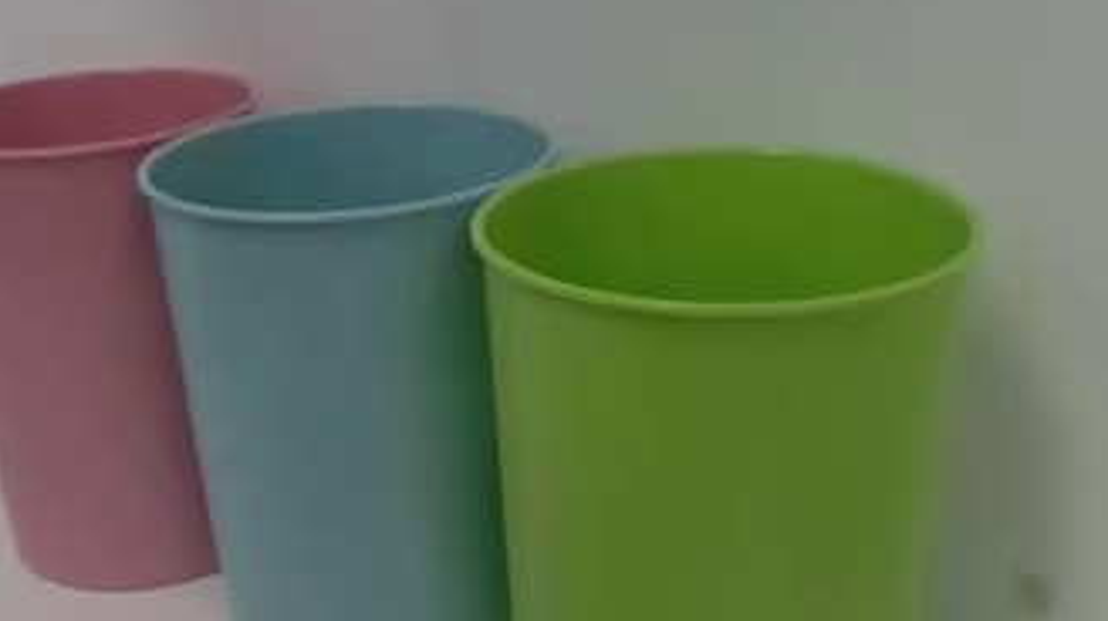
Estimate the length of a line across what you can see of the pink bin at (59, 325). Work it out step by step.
Physical size ≈ 26.5 cm
Edge pixels: (79, 75), (79, 588)
Apparent size = 588 - 75 = 513 px
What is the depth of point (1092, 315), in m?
0.486
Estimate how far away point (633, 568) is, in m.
0.423
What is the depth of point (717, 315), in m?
0.368
